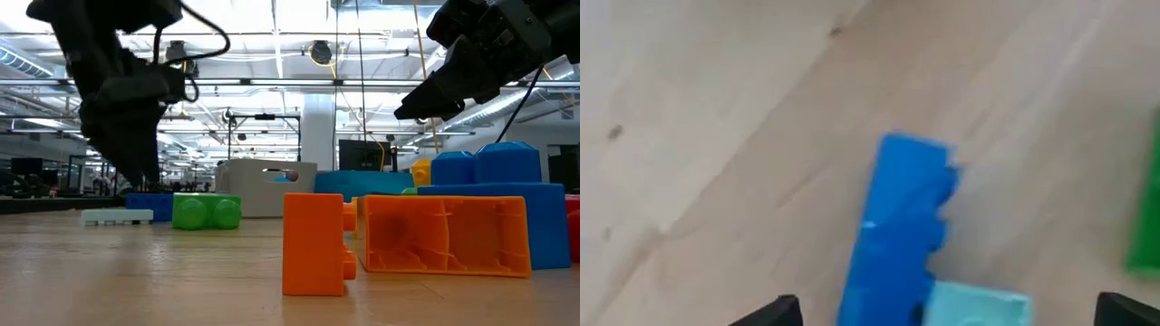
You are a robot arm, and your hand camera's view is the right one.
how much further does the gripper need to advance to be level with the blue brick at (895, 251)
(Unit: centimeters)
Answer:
1.9 centimeters.
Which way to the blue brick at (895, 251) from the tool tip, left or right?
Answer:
Left.
